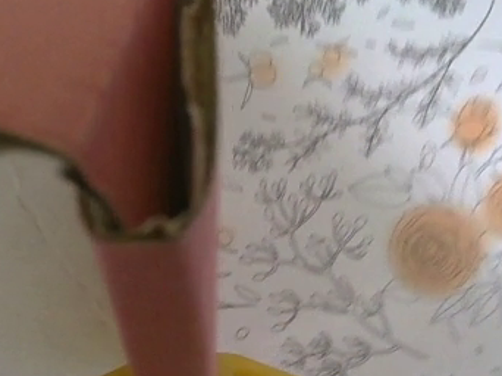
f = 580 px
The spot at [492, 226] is 0.00m above the table.
